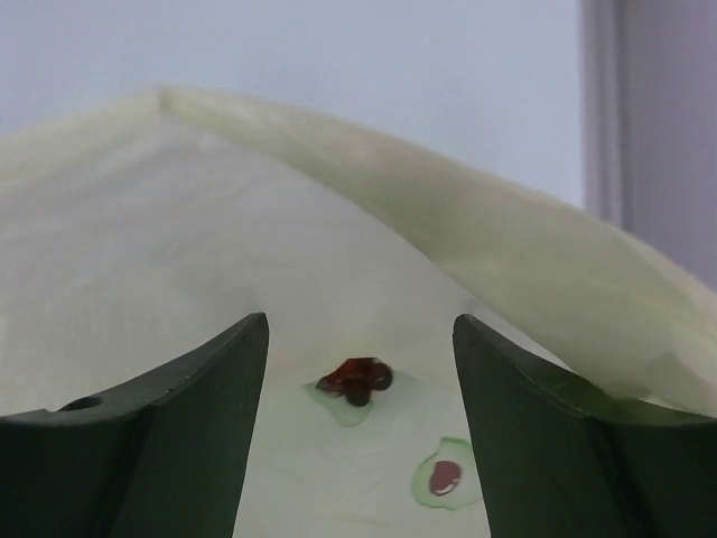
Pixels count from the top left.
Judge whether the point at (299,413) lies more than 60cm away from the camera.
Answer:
Nope.
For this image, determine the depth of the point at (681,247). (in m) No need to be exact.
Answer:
About 0.37m.
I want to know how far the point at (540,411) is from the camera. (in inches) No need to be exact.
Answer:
About 3in.
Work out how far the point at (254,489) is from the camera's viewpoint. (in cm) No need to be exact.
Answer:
About 31cm.
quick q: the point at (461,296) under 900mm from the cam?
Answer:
Yep.
